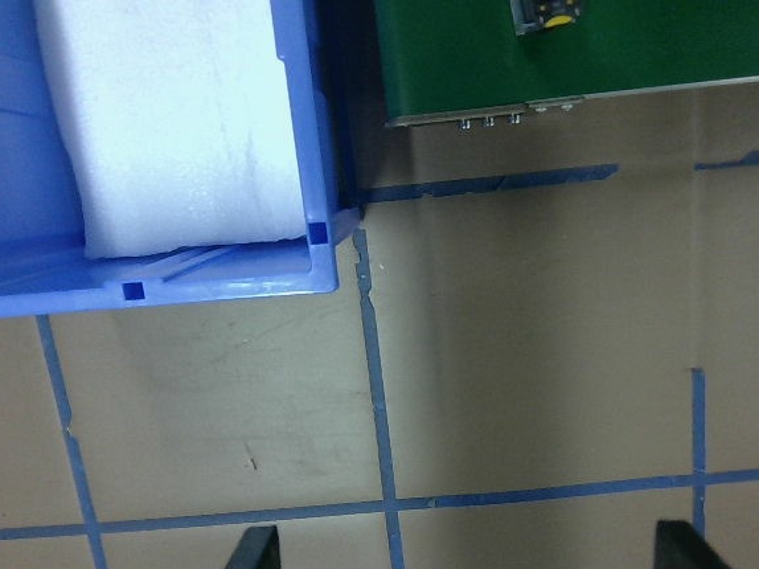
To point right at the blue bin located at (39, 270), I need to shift 23.9 cm to the left and 6.3 cm up.
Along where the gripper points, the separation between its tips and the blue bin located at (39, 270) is 21.3 cm.
